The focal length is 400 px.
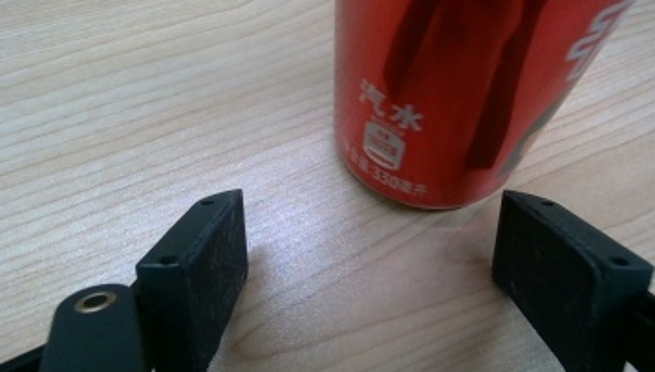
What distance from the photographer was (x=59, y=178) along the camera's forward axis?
15.1 cm

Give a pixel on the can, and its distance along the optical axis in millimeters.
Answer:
(465,77), 98 millimeters

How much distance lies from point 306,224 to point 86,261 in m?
0.076

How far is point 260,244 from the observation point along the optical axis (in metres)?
0.142

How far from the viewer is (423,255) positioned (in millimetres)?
144

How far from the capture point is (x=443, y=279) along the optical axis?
0.140 m

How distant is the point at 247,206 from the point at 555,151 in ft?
0.431

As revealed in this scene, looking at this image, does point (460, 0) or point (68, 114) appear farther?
point (68, 114)

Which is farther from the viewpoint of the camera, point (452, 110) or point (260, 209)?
point (260, 209)

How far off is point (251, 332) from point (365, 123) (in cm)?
7.6

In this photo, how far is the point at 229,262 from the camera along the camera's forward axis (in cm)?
9.1

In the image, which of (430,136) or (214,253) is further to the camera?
(430,136)

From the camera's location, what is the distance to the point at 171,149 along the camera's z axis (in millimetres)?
161

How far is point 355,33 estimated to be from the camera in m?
0.107

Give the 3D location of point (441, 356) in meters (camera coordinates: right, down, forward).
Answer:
(0.037, 0.055, 0.126)

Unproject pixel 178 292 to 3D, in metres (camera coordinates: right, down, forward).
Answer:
(-0.026, 0.019, 0.069)

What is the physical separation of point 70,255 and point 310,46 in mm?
139

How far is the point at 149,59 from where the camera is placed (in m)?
0.186
